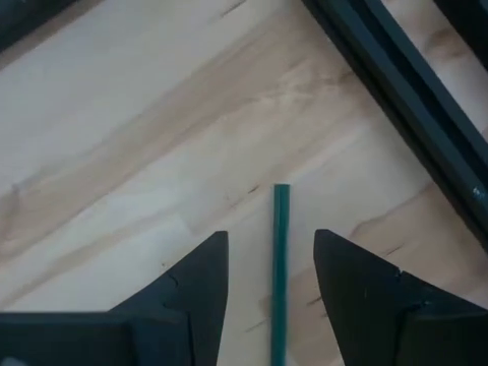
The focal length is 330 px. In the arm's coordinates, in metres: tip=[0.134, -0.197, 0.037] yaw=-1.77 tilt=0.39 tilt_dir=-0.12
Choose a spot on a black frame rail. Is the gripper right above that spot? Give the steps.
Black frame rail: pixel (480, 188)
Spot straight below the gripper: (265, 224)
Gap right in the image ≈ 0.097 m
Gap up in the image ≈ 0.018 m
Image right, in the arm's axes = (cos(yaw), sin(yaw)) = (cos(-1.77), sin(-1.77)) = (-0.198, -0.980)
Image up, in the arm's axes = (-sin(yaw), cos(yaw)) = (0.980, -0.198)
Move = gap right × image right + gap up × image up = 0.097 × (-0.198, -0.980) + 0.018 × (0.980, -0.198) = (-0.002, -0.099) m
New position = tip + move = (0.134, -0.197) + (-0.002, -0.099) = (0.132, -0.296) m
Distance to move = √((-0.002)² + (-0.099)²) = 0.099 m
Lined up (within 0.02 m)? 0.099 ≥ 0.02, so no
